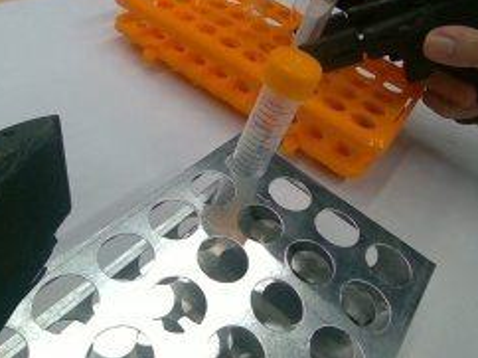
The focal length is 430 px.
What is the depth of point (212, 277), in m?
0.146
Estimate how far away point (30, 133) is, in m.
0.077
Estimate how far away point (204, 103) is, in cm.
33.8
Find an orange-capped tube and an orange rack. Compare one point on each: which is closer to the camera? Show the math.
Orange-capped tube: at (293, 68), depth ≈ 15.6 cm
Orange rack: at (184, 20), depth ≈ 32.9 cm
Compare the depths: 15.6 < 32.9
Closer: orange-capped tube
